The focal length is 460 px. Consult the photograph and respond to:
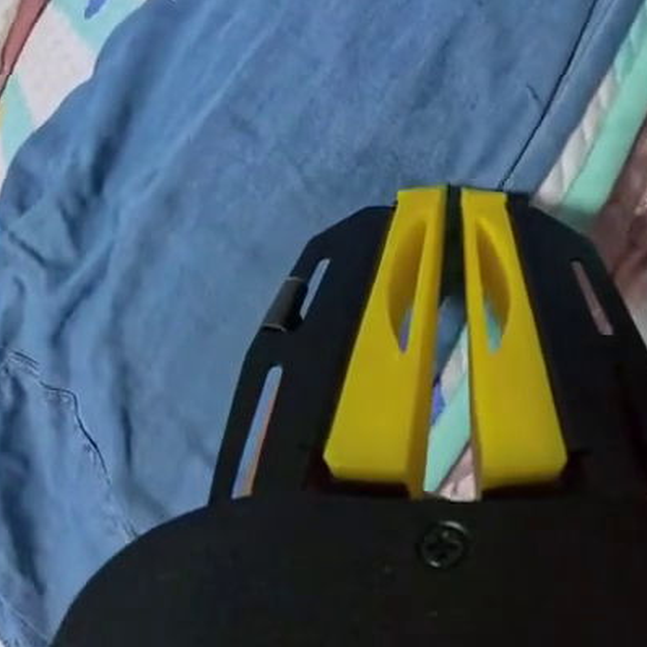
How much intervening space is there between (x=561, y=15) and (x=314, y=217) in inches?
6.23

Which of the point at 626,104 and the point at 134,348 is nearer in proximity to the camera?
the point at 626,104

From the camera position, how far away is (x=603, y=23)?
15.9cm

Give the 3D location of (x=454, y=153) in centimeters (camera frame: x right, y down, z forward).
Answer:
(5.7, -7.5, 18.7)

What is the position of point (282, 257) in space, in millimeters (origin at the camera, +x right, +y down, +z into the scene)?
(-20, -31, 222)

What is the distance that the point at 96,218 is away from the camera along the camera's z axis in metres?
0.303

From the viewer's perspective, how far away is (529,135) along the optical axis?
7.09 inches

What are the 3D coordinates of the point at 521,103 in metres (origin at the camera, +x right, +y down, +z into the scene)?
(0.088, -0.099, 0.177)

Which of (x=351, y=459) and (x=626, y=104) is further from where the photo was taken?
(x=626, y=104)

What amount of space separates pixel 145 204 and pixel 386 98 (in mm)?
156

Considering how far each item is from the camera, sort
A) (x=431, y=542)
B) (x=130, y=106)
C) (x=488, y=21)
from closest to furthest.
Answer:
1. (x=431, y=542)
2. (x=488, y=21)
3. (x=130, y=106)

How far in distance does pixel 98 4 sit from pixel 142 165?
1.129 feet

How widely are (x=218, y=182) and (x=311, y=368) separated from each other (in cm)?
18.0

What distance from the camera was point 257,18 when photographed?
9.32 inches

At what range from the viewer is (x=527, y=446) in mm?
67

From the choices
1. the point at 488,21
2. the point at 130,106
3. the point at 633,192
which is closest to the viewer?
the point at 488,21

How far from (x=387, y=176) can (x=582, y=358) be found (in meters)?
0.145

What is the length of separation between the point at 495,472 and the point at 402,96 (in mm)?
180

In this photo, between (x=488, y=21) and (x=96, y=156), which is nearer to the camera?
(x=488, y=21)

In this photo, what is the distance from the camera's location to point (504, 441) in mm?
69

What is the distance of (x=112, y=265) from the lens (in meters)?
0.275

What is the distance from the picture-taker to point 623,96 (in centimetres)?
17.3

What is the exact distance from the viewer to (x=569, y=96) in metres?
0.172
